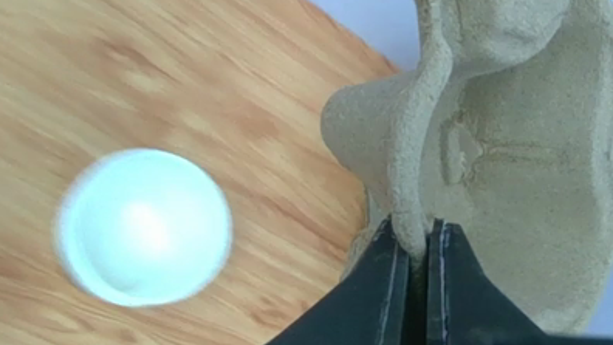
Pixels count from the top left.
Q1. In this image, which is closer: the grey-beige moulded pulp cup tray at 508,20 or the beige moulded-pulp cup tray at 539,121? Answer in a sentence.
A1. Looking at the grey-beige moulded pulp cup tray at 508,20 and the beige moulded-pulp cup tray at 539,121, what sits nearer the lens is the grey-beige moulded pulp cup tray.

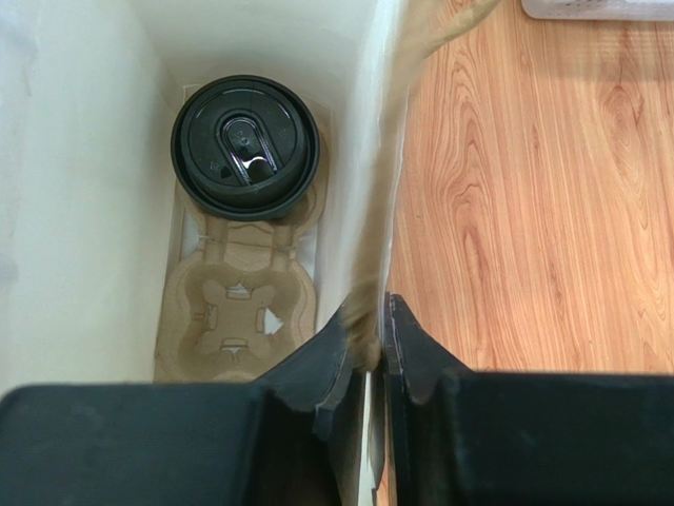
Q2. In this image, which is closer: the takeout coffee at 244,142 or the spot at 578,152? Answer in a sentence.
A2. Looking at the takeout coffee at 244,142 and the spot at 578,152, what sits nearer the lens is the takeout coffee at 244,142.

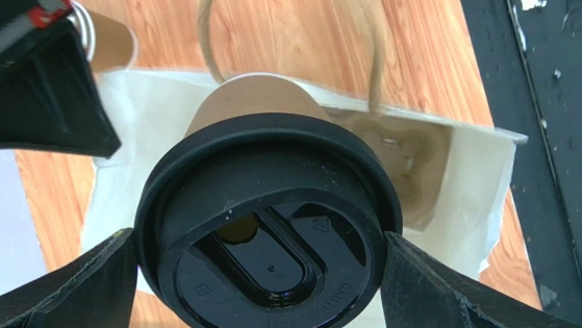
Q3. In this image, which is closer: the spot at 514,102 or the spot at 177,206? Answer in a sentence.
A3. Looking at the spot at 514,102 and the spot at 177,206, what sits nearer the lens is the spot at 177,206.

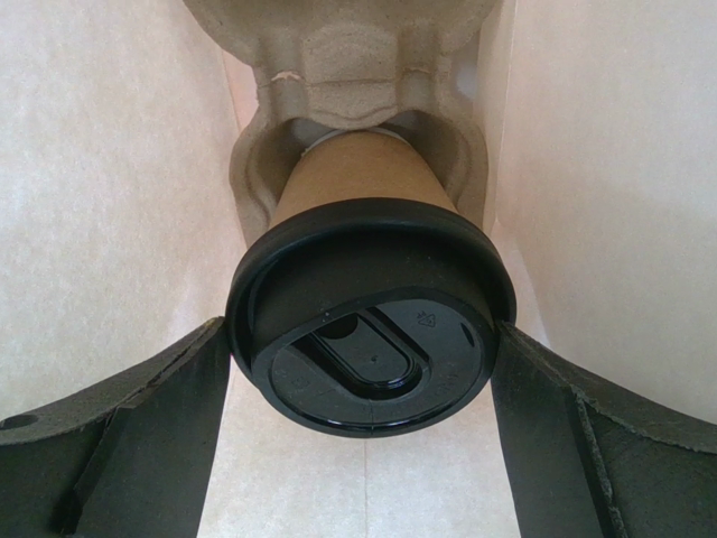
Q4. In this image, which is closer: the black lid at 375,337 or the pulp tray at 352,67? Answer in a sentence.
A4. Looking at the black lid at 375,337 and the pulp tray at 352,67, what sits nearer the lens is the black lid.

